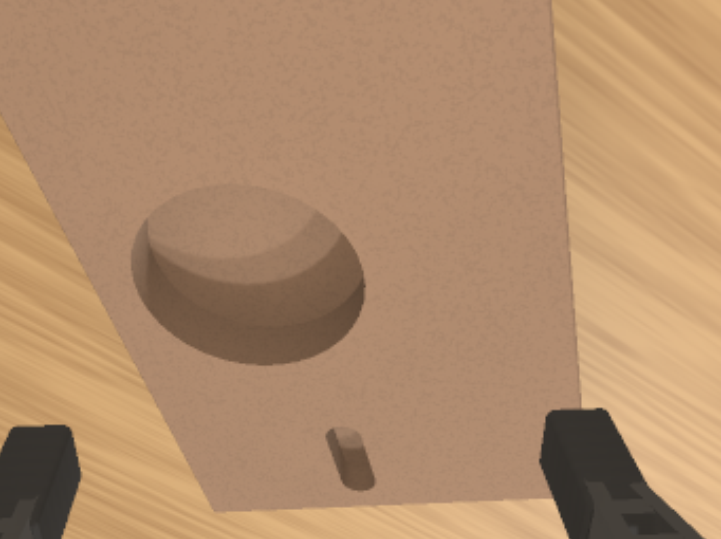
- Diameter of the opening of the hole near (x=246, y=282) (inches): 2
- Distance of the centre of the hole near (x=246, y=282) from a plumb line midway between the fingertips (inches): 1
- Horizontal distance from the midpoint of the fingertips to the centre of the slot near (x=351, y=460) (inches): 3
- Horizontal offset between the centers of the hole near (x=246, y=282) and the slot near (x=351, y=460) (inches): 2
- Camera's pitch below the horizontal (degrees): 50
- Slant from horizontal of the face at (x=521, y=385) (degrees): 0
